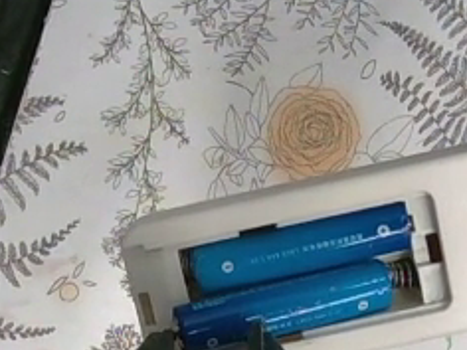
<question>How far does the blue battery seen at [250, 260] lie from the point of view of this shot?
(A) 151 mm
(B) 79 mm</question>
<answer>A</answer>
<question>Would you mind estimating how wide the blue battery seen at [250, 260] is?</question>
<answer>10 mm</answer>
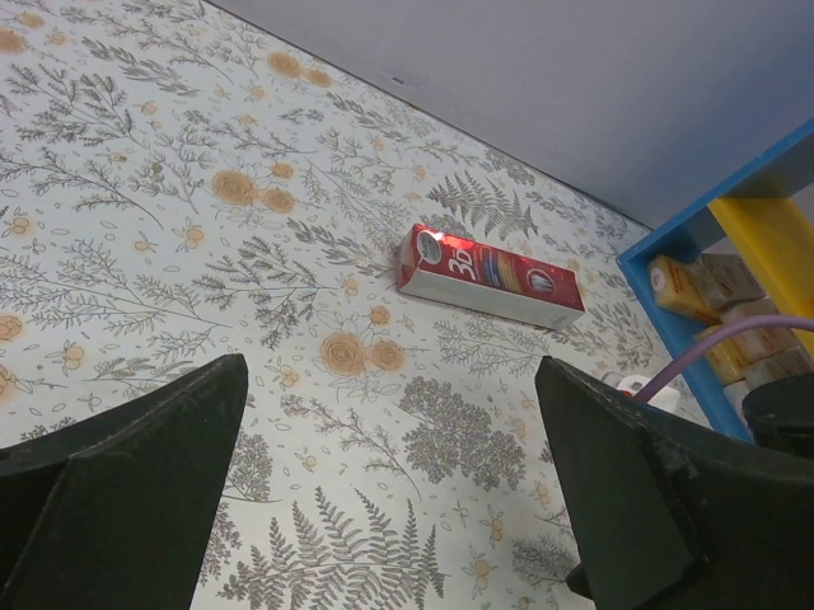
<question>How far does the red carton seen at [445, 267] lie from the point of view of this shot?
(A) 1015 mm
(B) 466 mm</question>
<answer>B</answer>
<question>Would you mind estimating how wide the red carton seen at [445, 267] is?
(A) 66 mm
(B) 17 mm
(C) 33 mm
(D) 131 mm</question>
<answer>A</answer>
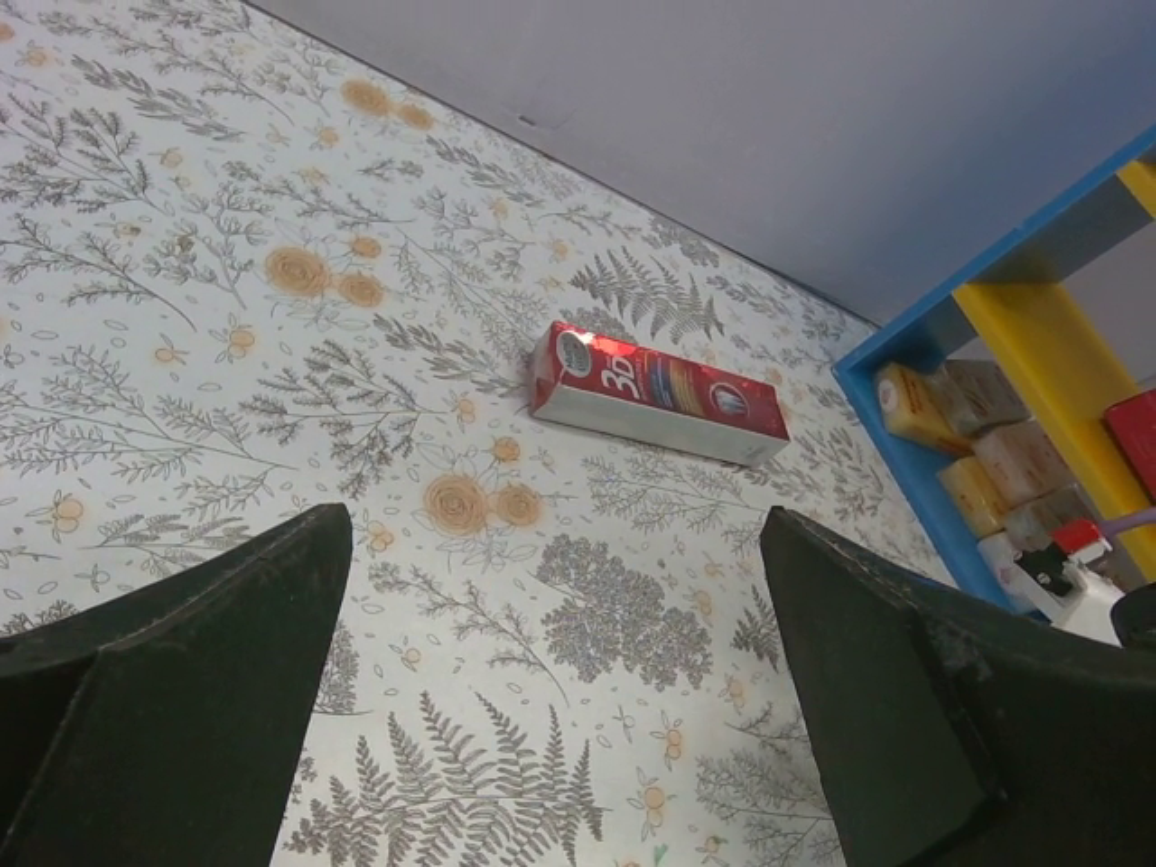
<question>How far does the red carton seen at [591, 380] lie from the point of view of this shot?
(A) 678 mm
(B) 329 mm
(C) 472 mm
(D) 974 mm</question>
<answer>C</answer>
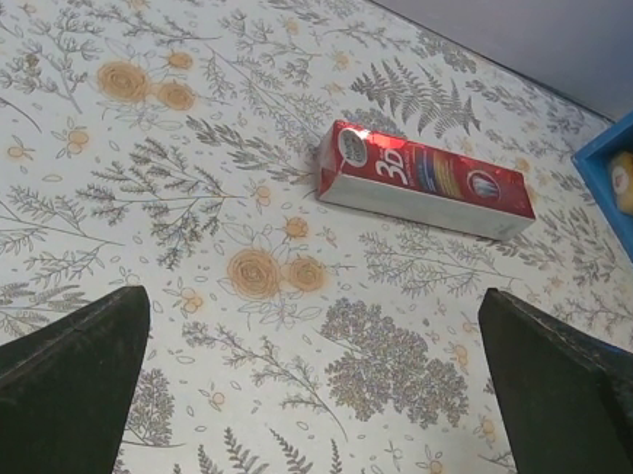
<question>How far does the red carton seen at [379, 172] lie from the point of view of this shot?
(A) 459 mm
(B) 980 mm</question>
<answer>A</answer>
